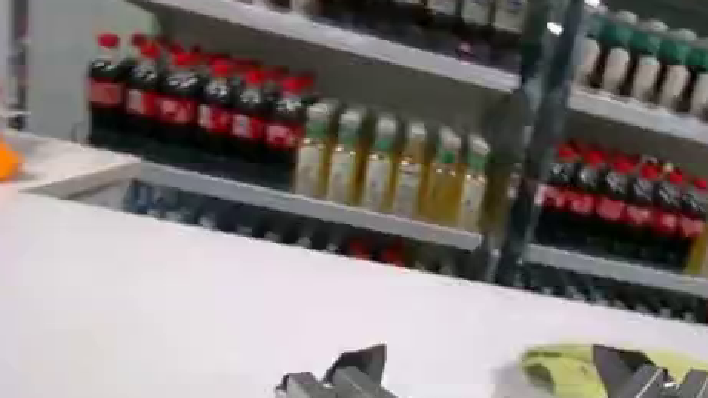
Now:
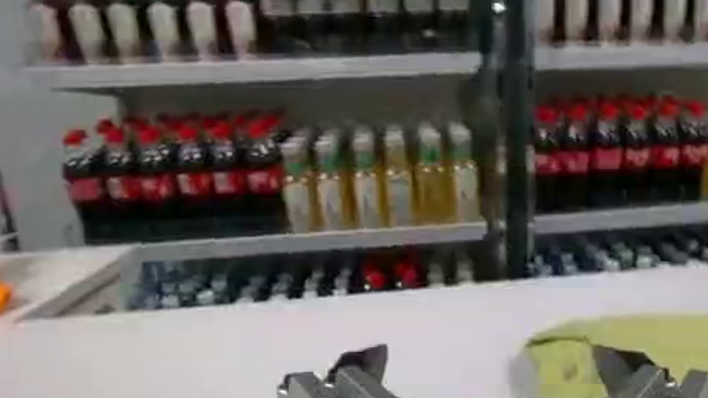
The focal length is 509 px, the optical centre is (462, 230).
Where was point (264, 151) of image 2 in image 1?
[290, 108]
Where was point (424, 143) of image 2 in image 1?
[444, 145]
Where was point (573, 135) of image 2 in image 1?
[584, 178]
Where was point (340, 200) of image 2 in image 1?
[349, 175]
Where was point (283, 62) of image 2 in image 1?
[332, 29]
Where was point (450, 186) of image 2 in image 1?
[458, 192]
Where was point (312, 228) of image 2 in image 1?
[314, 193]
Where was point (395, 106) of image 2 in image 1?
[423, 103]
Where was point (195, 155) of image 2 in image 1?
[222, 92]
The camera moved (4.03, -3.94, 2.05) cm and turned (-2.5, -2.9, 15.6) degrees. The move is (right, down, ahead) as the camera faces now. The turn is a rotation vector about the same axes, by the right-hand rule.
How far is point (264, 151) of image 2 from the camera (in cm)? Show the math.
Same point in image 1: (290, 108)
Lens distortion: small
Without the rotation = (290, 108) rotated by (2.5, 2.9, -15.6) degrees = (287, 134)
Parallax in x = 287 - 264 = 23 px
Pixels from centre = 287 - 462 = -175 px
Depth = (focal length * move right - pixels from centre * move ahead) / parallax = (509 * 4.03 - (-175) * 2.05) / 23 = (2051.27 - (-358.75)) / 23 = 2410.02 / 23 = 104.8 cm
